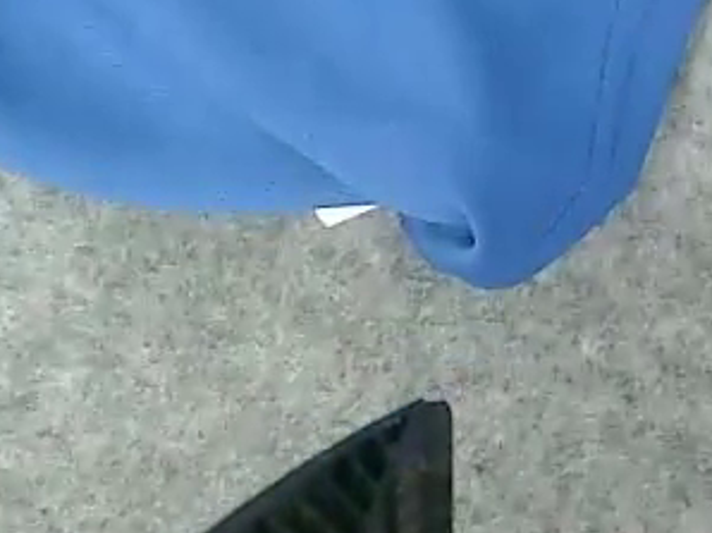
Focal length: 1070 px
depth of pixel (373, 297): 23.6 centimetres
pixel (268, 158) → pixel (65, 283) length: 5.4 centimetres
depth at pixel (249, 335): 24.2 centimetres
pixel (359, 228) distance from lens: 23.1 centimetres
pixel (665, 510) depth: 24.8 centimetres
